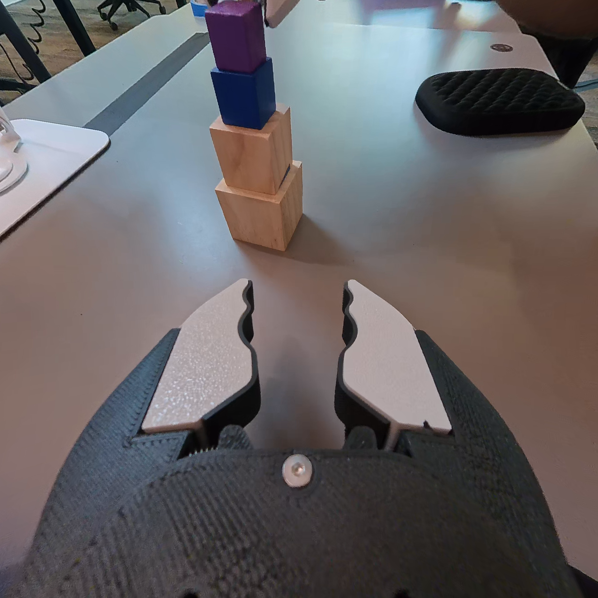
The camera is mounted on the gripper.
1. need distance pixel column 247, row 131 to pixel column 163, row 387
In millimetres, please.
145 mm.
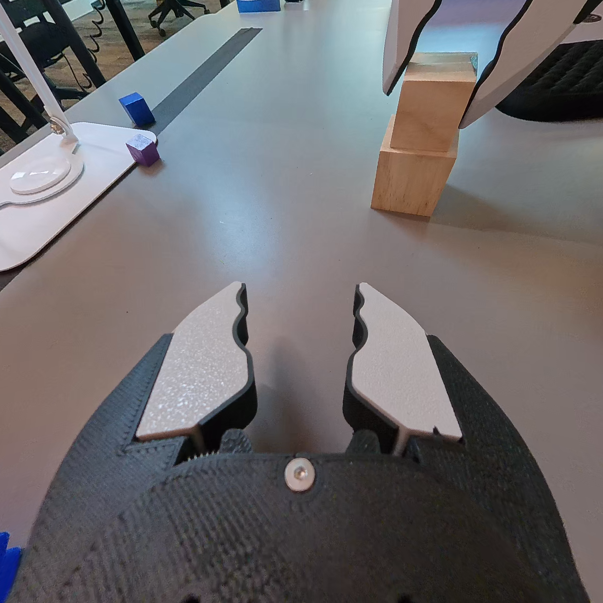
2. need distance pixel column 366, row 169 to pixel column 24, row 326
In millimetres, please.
321 mm.
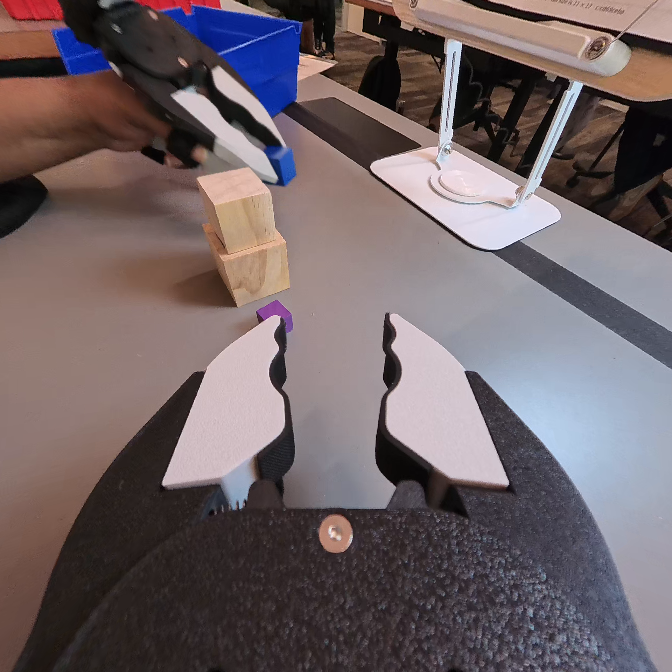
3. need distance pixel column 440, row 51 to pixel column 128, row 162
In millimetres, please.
1820 mm.
